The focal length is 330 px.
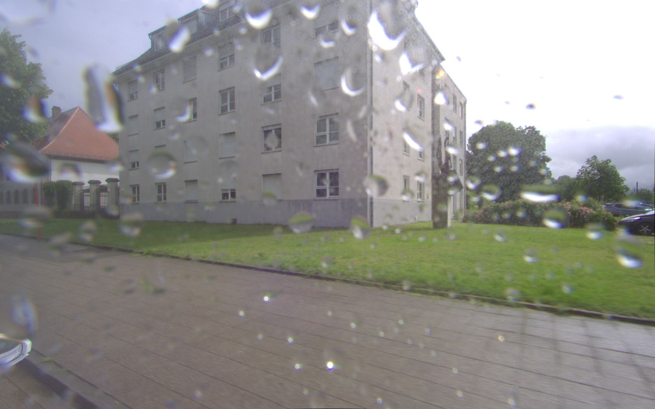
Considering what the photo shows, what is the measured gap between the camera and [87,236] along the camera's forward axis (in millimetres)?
13116

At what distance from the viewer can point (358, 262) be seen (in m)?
7.23

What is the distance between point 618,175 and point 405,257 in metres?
33.2

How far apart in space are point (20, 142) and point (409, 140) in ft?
63.3

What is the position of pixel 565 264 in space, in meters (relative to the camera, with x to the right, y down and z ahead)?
(4.94, 1.09, 6.97)

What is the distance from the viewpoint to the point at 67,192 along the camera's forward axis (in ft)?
115

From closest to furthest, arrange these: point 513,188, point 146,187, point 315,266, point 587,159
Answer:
point 315,266
point 146,187
point 587,159
point 513,188

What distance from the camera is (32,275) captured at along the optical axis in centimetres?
719

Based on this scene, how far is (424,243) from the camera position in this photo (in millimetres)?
10722

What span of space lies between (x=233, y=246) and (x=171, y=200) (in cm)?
1704

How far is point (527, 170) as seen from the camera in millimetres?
61821

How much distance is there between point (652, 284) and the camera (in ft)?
17.3

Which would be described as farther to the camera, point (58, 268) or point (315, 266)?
point (58, 268)

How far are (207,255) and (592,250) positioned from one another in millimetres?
10929

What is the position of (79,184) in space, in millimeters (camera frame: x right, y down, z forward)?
(-24785, -2481, 33446)

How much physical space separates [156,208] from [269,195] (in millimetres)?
11617

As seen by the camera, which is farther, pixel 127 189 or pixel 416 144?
pixel 127 189

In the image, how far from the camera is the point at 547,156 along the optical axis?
219 feet

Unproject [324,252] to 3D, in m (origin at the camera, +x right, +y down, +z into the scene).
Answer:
(-0.09, 1.02, 8.55)

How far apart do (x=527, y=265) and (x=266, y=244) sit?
7.29 metres

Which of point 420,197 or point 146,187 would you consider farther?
point 146,187

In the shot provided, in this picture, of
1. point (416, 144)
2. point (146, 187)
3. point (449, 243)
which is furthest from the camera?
point (146, 187)

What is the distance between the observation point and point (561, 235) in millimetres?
14322
